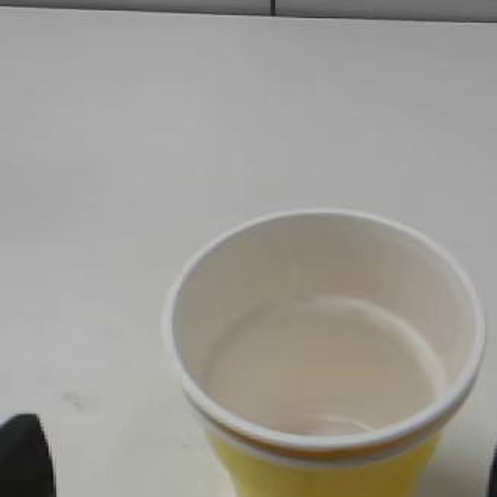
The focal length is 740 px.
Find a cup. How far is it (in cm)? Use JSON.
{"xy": [326, 330], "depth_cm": 20.2}
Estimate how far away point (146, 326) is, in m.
0.273
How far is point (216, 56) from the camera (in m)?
0.407
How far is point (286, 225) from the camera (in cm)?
18.7
